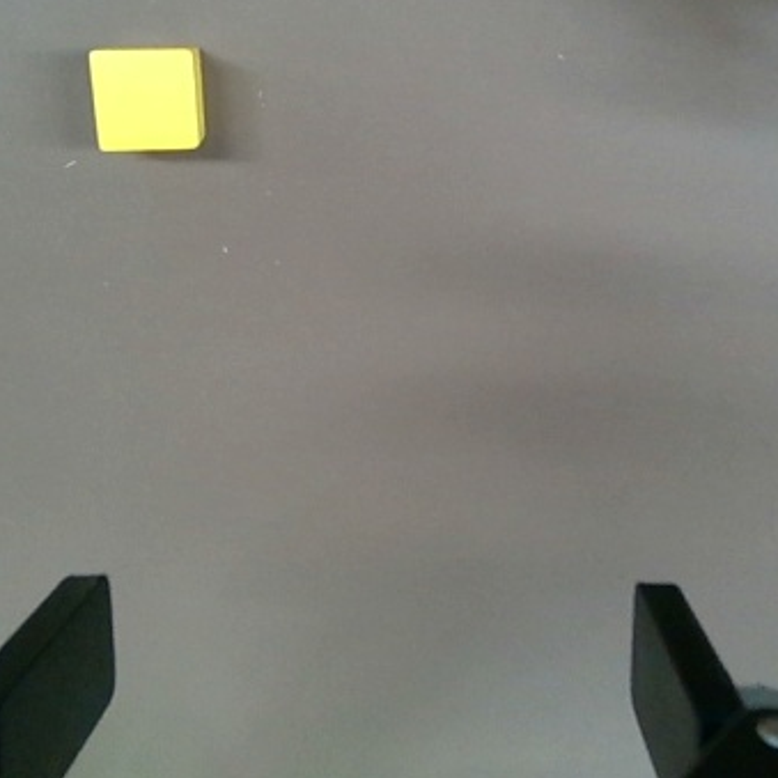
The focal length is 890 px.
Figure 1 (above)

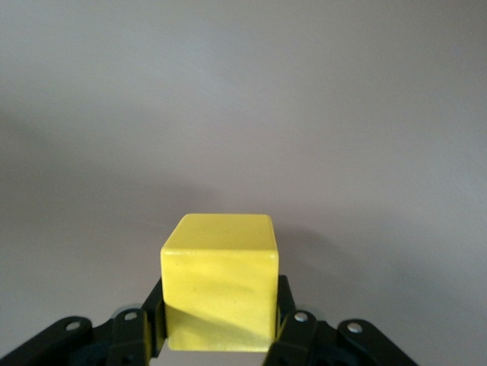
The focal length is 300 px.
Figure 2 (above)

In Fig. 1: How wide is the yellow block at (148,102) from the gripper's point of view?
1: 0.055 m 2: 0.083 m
1

